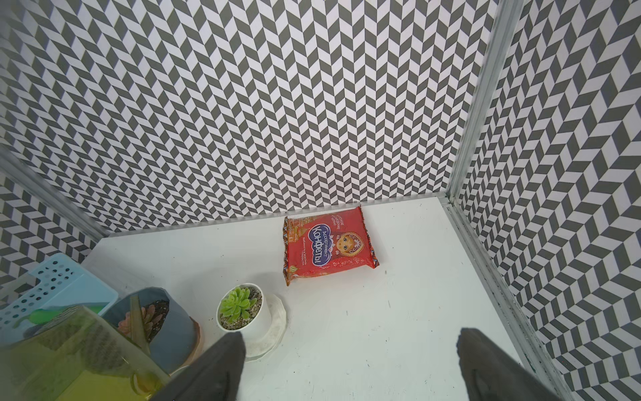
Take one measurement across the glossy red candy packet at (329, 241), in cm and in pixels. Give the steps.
Physical span: about 22.2 cm
Endpoints: (284, 251), (367, 234)
Apparent span = sqrt((367 - 284)^2 + (251 - 234)^2) = 85 px
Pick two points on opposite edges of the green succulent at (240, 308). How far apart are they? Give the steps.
Physical span: about 5.7 cm
Endpoints: (229, 294), (248, 318)
Apparent span = sqrt((248 - 229)^2 + (318 - 294)^2) = 31 px
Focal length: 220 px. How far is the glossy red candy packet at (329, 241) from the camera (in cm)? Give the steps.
Distance from the camera = focal length * physical span / apparent span = 220 * 22.2 / 85 = 57.5 cm
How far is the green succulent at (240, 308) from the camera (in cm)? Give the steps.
Distance from the camera = focal length * physical span / apparent span = 220 * 5.7 / 31 = 40.5 cm
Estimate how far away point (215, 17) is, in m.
0.410
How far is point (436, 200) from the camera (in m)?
0.703
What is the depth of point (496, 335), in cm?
45.3
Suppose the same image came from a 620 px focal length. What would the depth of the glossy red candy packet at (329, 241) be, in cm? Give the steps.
Distance from the camera = focal length * physical span / apparent span = 620 * 22.2 / 85 = 161.9 cm
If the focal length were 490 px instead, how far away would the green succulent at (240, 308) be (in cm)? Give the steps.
Distance from the camera = focal length * physical span / apparent span = 490 * 5.7 / 31 = 90.1 cm
